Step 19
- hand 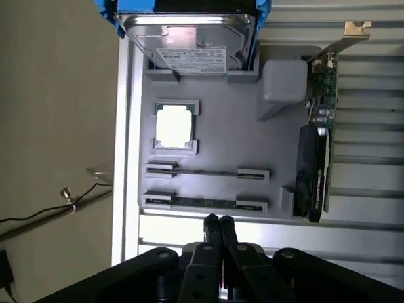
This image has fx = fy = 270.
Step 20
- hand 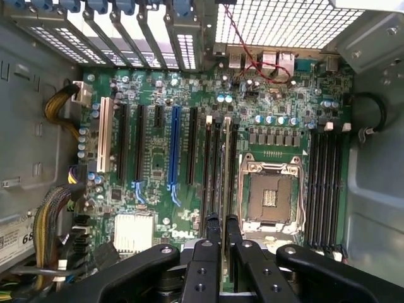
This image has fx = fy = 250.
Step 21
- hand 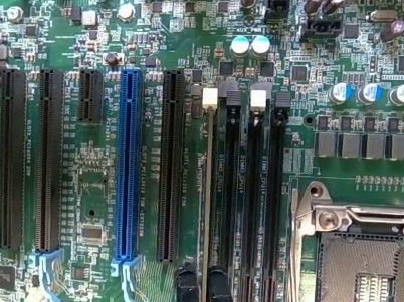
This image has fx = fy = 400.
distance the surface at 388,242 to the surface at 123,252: 4.8in.
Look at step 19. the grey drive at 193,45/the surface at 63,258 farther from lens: The surface at 63,258.
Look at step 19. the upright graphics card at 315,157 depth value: 9.6in.
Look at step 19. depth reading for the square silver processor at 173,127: 12.4in.
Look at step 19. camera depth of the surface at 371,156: 12.3in.
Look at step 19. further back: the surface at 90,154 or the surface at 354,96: The surface at 90,154.
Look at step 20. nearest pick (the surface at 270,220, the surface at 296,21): The surface at 296,21.
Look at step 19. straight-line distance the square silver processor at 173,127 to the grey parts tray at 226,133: 2.5in.
